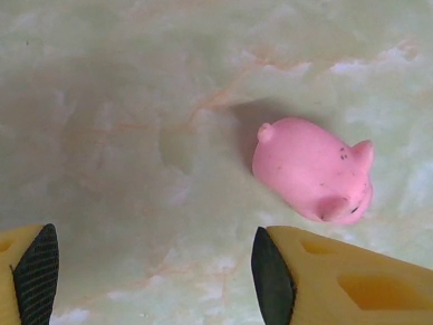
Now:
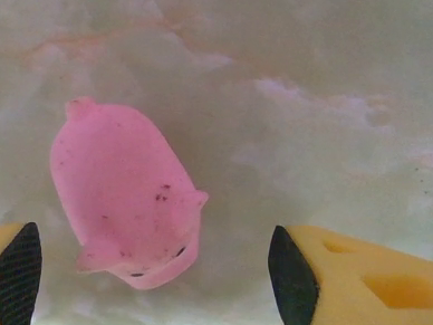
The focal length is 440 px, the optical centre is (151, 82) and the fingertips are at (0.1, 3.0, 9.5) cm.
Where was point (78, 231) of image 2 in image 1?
[308, 203]
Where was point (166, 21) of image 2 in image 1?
[260, 59]
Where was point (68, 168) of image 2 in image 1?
[285, 168]
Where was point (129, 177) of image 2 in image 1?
[321, 154]
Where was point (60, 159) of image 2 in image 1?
[276, 166]
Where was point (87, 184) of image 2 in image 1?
[301, 172]
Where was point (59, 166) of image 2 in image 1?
[278, 171]
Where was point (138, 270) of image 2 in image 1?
[355, 205]
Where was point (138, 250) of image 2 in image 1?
[352, 192]
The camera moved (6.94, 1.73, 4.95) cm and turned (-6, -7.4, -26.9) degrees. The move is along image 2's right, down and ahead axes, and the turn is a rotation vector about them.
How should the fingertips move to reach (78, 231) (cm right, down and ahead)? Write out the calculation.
Match in image 1: (308, 203)
Lens distortion: small
With the camera's turn undone = (308, 203) rotated by (6, 7.4, 26.9) degrees = (303, 232)
Shift in x = 303 - 78 = 225 px
Pixels from centre = 303 - 151 = 152 px
Depth = (focal length × move right - pixels from centre × move ahead) / shift = (440 × 6.94 - 152 × 4.95) / 225 = (3053.6 - 752.4) / 225 = 2301.2 / 225 = 10.2 cm
Right of the camera = (x - centre x) × depth / focal length = (78 - 151) × 10.2 / 440 = -1.7 cm
Down from the camera = (y - centre y) × depth / focal length = (231 - 82) × 10.2 / 440 = 3.5 cm
From the fingertips = (right, down, depth) - fingertips = (-1.7, 3.5, 10.2) - (0.1, 3.0, 9.5) = (-1.8, 0.5, 0.7) cm
Would closing now pinch that exact spot? yes
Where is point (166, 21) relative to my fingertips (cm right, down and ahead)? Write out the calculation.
Match in image 1: (260, 59)
Lens distortion: small
With the camera's turn undone = (260, 59) rotated by (6, 7.4, 26.9) degrees = (331, 80)
Shift in x = 331 - 166 = 165 px
Pixels from centre = 331 - 151 = 180 px
Depth = (focal length × move right - pixels from centre × move ahead) / shift = (440 × 6.94 - 180 × 4.95) / 165 = (3053.6 - 891) / 165 = 2162.6 / 165 = 13.1 cm
Right of the camera = (x - centre x) × depth / focal length = (166 - 151) × 13.1 / 440 = 0.4 cm
Down from the camera = (y - centre y) × depth / focal length = (21 - 82) × 13.1 / 440 = -1.8 cm
From the fingertips = (right, down, depth) - fingertips = (0.4, -1.8, 13.1) - (0.1, 3.0, 9.5) = (0.3, -4.8, 3.6) cm
Would closing now pinch that exact spot? no
